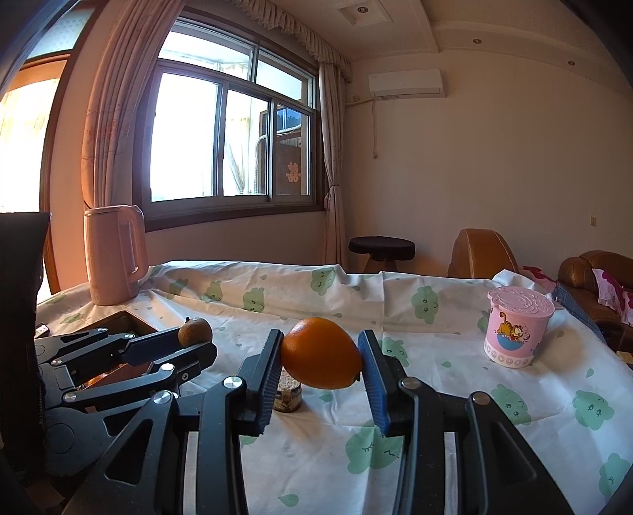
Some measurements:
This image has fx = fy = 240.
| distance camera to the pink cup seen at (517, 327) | 8.3 inches |
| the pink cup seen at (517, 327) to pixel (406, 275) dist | 8.6 inches |
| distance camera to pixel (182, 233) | 48.3 inches |
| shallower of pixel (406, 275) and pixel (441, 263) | pixel (406, 275) |
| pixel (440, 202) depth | 81.9 inches |
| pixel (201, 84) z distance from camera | 44.6 inches |
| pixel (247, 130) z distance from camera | 63.0 inches |
